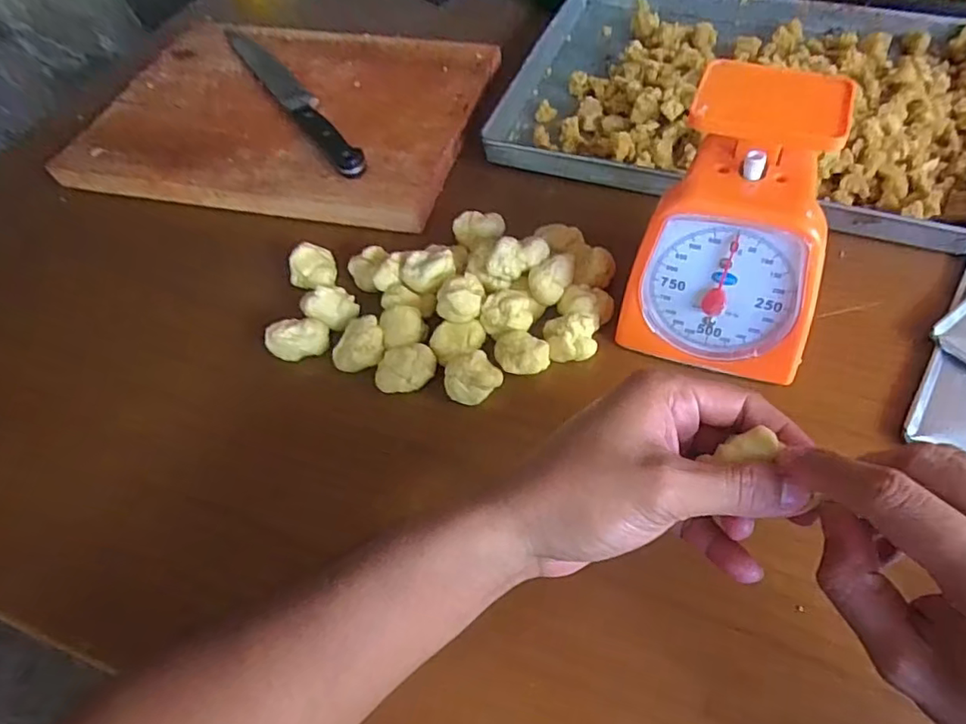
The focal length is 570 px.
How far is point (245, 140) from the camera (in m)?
0.540
